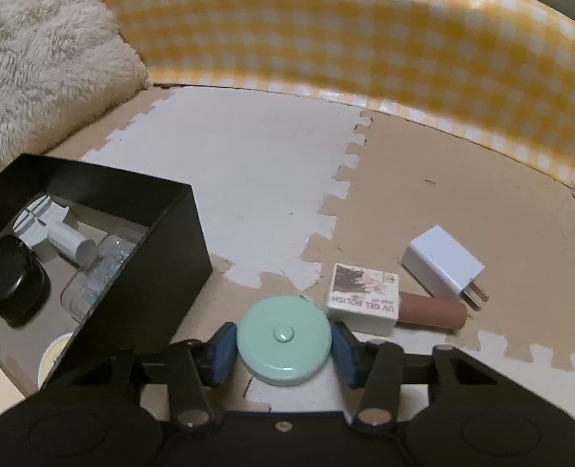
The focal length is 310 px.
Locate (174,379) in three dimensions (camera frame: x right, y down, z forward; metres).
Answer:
(-0.029, 0.037, 0.069)

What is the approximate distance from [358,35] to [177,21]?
25.6 centimetres

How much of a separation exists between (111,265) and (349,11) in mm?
340

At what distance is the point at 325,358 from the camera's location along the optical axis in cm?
14.5

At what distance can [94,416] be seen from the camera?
0.152 ft

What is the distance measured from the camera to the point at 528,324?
0.540 feet

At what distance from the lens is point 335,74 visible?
362 mm

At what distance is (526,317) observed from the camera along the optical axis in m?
0.168

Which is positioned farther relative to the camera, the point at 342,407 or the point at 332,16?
the point at 332,16

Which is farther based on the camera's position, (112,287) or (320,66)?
(320,66)

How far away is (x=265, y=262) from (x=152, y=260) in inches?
3.43

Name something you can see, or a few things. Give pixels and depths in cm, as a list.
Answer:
- yellow checked wall (363,42): 30.5 cm
- UV gel polish carton (363,296): 15.9 cm
- mint round tape measure (284,339): 13.4 cm
- black box (180,254): 15.1 cm
- white charger (439,261): 17.5 cm
- brown tube (431,315): 15.6 cm

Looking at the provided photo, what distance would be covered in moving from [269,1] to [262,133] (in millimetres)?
174

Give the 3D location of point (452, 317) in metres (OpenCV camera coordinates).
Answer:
(0.094, 0.047, 0.154)

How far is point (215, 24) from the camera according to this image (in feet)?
1.129

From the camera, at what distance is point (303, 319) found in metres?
0.142

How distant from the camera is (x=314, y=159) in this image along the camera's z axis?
28.5 cm

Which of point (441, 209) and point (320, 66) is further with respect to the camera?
point (320, 66)
